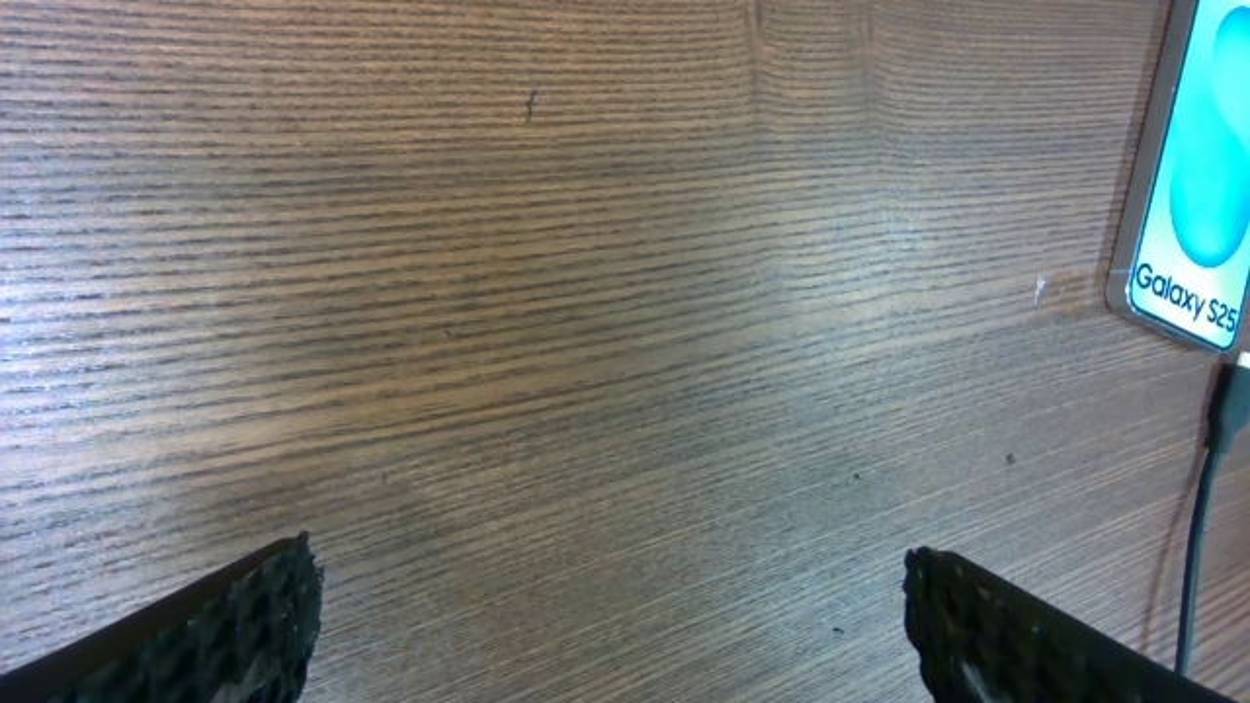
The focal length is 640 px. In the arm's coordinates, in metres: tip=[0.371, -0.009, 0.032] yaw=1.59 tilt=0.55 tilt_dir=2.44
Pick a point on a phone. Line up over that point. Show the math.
Phone: at (1178, 280)
Spot straight below the gripper: (538, 496)
Gap right in the picture ≈ 0.229 m
Gap up in the picture ≈ 0.055 m
Picture right, in the arm's axes = (cos(yaw), sin(yaw)) = (cos(1.59), sin(1.59)) = (-0.019, 1.000)
Picture up, in the arm's axes = (-sin(yaw), cos(yaw)) = (-1.000, -0.019)
Move = gap right × picture right + gap up × picture up = 0.229 × (-0.019, 1.000) + 0.055 × (-1.000, -0.019) = (-0.059, 0.228) m
New position = tip + move = (0.371, -0.009) + (-0.059, 0.228) = (0.312, 0.219) m
Length of the move = √((-0.059)² + 0.228²) = 0.236 m
Already lined up (within 0.02 m)? 0.236 ≥ 0.02, so no
